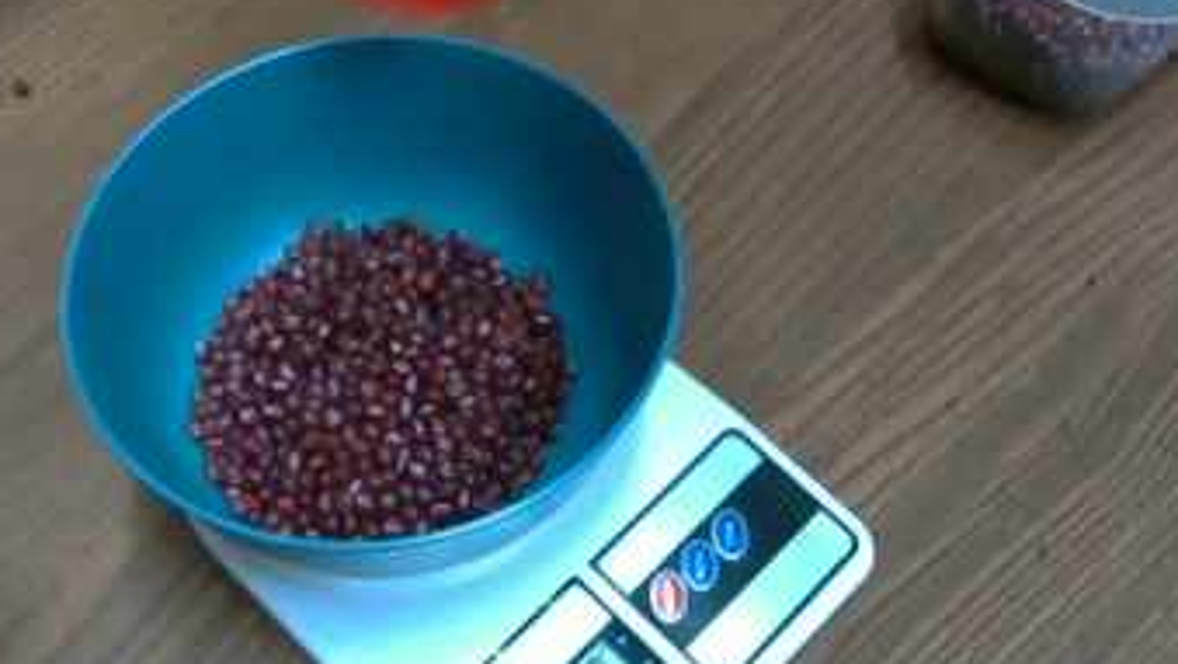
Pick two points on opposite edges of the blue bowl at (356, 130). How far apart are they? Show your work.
Actual size ≈ 16.4 cm
Opposite edges: (192, 512), (551, 74)
Apparent size = √((551 - 192)² + (512 - 74)²) = 566 px
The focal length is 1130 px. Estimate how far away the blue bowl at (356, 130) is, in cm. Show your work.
Depth = focal length · actual size / apparent size = 1130 · 16.4 / 566 = 32.7 cm
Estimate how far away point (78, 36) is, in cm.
49.0
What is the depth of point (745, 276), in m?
0.415
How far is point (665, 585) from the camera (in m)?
0.345
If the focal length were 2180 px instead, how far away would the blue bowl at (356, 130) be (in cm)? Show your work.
Depth = focal length · actual size / apparent size = 2180 · 16.4 / 566 = 63.2 cm
